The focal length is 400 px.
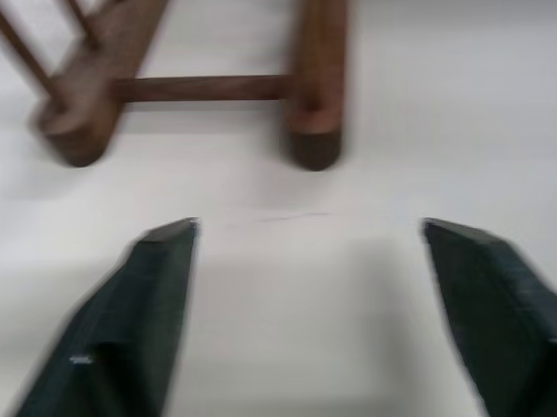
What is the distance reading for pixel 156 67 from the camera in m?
0.19

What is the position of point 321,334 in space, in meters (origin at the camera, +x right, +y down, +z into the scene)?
(0.012, 0.034, 0.107)

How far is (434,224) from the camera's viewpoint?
9.5 cm

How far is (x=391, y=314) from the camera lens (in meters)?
0.10

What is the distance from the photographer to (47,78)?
145 mm

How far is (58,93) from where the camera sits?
0.491ft

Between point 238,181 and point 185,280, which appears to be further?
point 238,181

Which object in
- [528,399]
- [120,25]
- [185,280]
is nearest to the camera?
[528,399]

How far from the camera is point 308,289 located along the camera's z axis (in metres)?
0.12

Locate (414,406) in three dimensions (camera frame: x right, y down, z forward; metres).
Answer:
(0.031, 0.045, 0.090)

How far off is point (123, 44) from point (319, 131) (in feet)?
0.34

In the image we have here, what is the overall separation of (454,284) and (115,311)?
0.223ft

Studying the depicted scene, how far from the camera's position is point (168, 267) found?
0.256ft

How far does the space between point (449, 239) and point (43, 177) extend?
5.86 inches

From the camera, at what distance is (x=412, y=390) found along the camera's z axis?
0.09 m

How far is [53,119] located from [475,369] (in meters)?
0.16

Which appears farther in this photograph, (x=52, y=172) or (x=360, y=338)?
(x=52, y=172)

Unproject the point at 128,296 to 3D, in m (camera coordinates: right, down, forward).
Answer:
(-0.026, 0.015, 0.068)

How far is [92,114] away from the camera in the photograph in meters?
0.15

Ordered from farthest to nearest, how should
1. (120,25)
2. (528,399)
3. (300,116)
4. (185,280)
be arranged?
(120,25)
(300,116)
(185,280)
(528,399)

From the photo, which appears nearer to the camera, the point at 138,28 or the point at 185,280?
the point at 185,280

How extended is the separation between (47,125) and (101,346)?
118 mm

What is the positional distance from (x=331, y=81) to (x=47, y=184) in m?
0.12
